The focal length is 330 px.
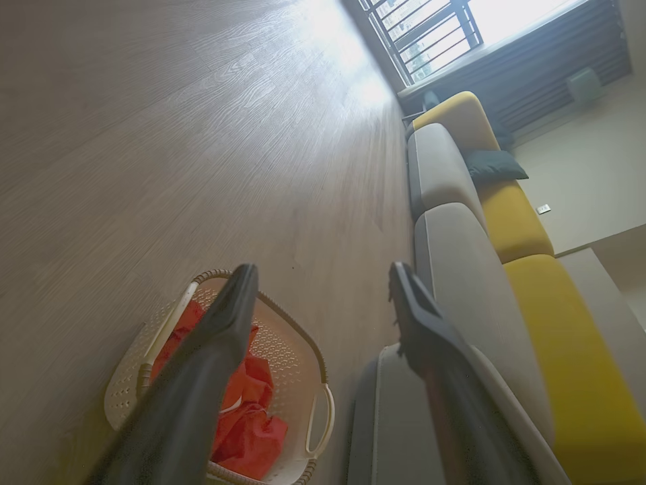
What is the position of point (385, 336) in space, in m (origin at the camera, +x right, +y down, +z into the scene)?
(0.216, 0.324, 1.137)

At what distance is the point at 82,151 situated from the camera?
0.535 m

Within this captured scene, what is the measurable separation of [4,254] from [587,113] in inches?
153.11

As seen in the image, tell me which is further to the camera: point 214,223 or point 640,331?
point 640,331

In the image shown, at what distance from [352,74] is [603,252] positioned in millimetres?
2016

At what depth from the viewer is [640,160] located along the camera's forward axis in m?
2.173

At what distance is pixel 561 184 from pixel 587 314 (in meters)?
1.357

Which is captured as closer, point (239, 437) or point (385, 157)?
point (239, 437)

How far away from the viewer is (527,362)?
3.823 ft

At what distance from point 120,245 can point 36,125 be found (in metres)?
0.217

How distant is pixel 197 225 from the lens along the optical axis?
67.1cm

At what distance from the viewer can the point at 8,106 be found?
1.531ft

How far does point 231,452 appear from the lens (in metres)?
0.466

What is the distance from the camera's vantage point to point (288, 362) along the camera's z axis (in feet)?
1.964

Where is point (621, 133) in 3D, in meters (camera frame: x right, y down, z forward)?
(2.358, -0.859, 2.428)

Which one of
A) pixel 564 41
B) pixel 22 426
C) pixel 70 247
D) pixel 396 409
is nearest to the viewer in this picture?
pixel 22 426

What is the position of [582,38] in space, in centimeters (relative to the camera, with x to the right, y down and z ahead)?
(229.5, -180.4, 269.4)

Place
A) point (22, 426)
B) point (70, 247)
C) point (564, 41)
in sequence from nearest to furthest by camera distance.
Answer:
point (22, 426) < point (70, 247) < point (564, 41)

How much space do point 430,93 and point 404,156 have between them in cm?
109.4

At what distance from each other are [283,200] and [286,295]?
0.290m

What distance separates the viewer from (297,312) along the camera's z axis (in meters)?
0.813

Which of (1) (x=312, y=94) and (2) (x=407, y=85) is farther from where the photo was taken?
(2) (x=407, y=85)

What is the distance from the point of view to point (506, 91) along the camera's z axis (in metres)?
3.073
